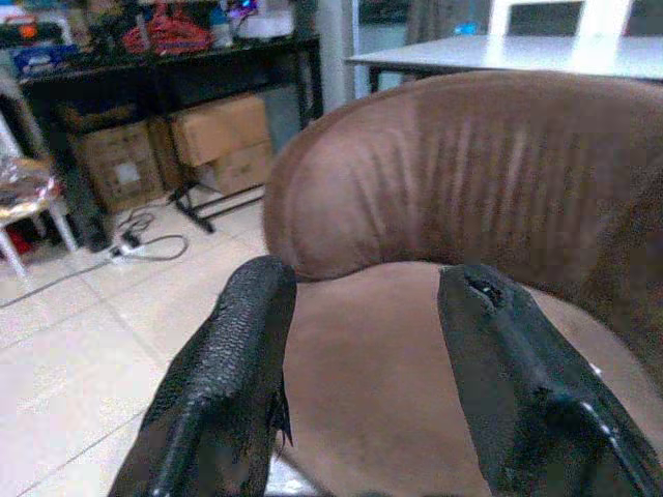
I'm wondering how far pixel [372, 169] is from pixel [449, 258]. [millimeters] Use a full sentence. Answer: Going straight from pixel [449, 258] to pixel [372, 169] covers 249 millimeters.
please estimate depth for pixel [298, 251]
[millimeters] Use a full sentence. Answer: The camera sees pixel [298, 251] at a depth of 835 millimeters.
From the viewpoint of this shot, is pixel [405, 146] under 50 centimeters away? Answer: no
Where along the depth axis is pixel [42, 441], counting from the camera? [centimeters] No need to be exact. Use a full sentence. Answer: The depth of pixel [42, 441] is 104 centimeters.
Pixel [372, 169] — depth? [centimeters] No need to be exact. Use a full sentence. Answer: The distance between the lens and pixel [372, 169] is 85 centimeters.
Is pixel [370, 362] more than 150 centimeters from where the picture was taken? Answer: no
